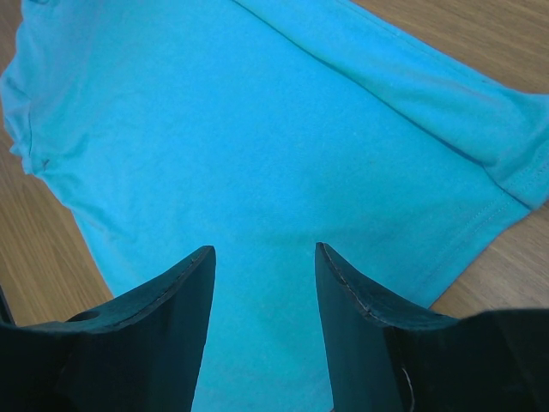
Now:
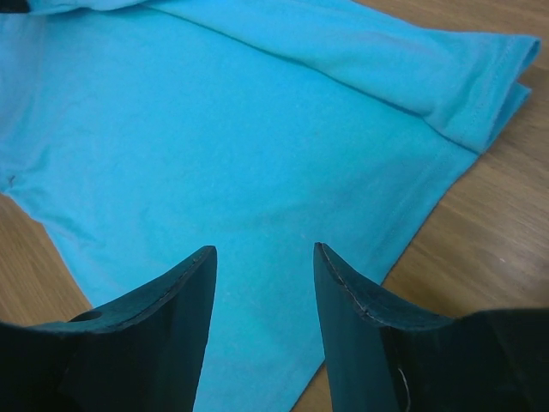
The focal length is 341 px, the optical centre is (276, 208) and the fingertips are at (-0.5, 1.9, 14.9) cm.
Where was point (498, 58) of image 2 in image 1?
out of view
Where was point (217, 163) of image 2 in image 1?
[266, 177]
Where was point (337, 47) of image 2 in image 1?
[409, 84]
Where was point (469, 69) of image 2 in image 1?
[538, 132]
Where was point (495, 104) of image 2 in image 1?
out of view
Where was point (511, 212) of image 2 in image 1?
out of view
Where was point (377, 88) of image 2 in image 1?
[444, 132]
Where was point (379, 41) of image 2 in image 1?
[455, 89]
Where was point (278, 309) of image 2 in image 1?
[313, 327]
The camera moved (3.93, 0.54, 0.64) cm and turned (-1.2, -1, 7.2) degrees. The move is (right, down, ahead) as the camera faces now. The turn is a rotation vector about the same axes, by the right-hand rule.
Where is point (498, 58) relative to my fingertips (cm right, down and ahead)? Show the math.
In image 1: out of view, so can't triangulate
Depth ~ 15.6 cm
Right of the camera ~ 10.4 cm
Down from the camera ~ -7.0 cm
Offset = (right, down, depth) - fingertips = (10.4, -7.0, 15.6) - (-0.5, 1.9, 14.9) = (10.9, -8.9, 0.7) cm
Would the fingertips close on that exact spot? no
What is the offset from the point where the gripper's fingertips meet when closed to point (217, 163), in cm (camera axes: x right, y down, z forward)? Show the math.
In image 1: (266, 177)
Lens distortion: small
With the camera's turn undone = (266, 177) rotated by (1.2, 1, -7.2) degrees = (268, 171)
Disparity in x = 268 - 217 = 51 px
Pixels from centre = 268 - 276 = -8 px
Depth = (focal length * move right - pixels from centre * move ahead) / disparity = (341 * 3.93 - (-8) * 0.64) / 51 = (1340.13 - (-5.12)) / 51 = 1345.25 / 51 = 26.4 cm
Right of the camera = (x - centre x) * depth / focal length = (217 - 276) * 26.4 / 341 = -4.6 cm
Down from the camera = (y - centre y) * depth / focal length = (163 - 208) * 26.4 / 341 = -3.5 cm
Offset = (right, down, depth) - fingertips = (-4.6, -3.5, 26.4) - (-0.5, 1.9, 14.9) = (-4.1, -5.4, 11.5) cm
Would the fingertips close on that exact spot? no
